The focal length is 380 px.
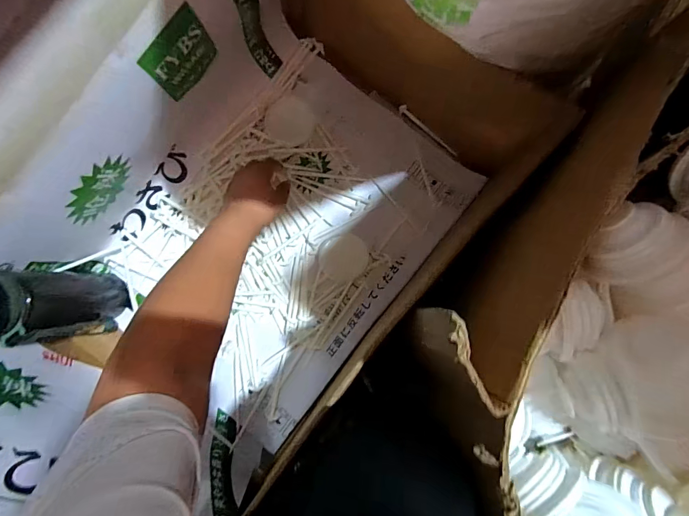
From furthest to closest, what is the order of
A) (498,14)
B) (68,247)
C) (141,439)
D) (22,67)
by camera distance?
(68,247) > (22,67) > (498,14) > (141,439)

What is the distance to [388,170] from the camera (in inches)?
25.54

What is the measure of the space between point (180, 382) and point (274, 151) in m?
0.438

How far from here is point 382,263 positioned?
635mm

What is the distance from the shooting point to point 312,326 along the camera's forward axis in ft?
2.059

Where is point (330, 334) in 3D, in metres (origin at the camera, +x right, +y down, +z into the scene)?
(-0.024, 0.125, 0.628)

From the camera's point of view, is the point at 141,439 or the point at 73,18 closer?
the point at 141,439

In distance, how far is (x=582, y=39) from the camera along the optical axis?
1.180 feet

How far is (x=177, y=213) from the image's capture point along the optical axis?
63.4cm

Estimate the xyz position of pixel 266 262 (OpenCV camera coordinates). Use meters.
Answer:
(-0.129, 0.007, 0.635)

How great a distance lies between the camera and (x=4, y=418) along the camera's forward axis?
0.427 metres

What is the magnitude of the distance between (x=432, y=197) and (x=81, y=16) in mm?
503

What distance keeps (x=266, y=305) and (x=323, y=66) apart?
0.416 m

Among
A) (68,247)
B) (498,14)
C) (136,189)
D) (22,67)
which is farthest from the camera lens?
(136,189)

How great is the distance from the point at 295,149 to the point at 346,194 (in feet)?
0.375

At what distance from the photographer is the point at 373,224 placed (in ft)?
2.098

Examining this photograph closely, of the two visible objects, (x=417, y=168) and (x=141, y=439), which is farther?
(x=417, y=168)

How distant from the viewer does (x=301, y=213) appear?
0.643 metres

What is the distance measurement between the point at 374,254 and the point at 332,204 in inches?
4.33

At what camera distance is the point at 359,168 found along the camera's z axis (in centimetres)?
64.1

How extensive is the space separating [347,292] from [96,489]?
454 mm

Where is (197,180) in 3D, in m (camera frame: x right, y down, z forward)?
(-0.244, -0.129, 0.634)

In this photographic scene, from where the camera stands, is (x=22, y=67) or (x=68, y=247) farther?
(x=68, y=247)
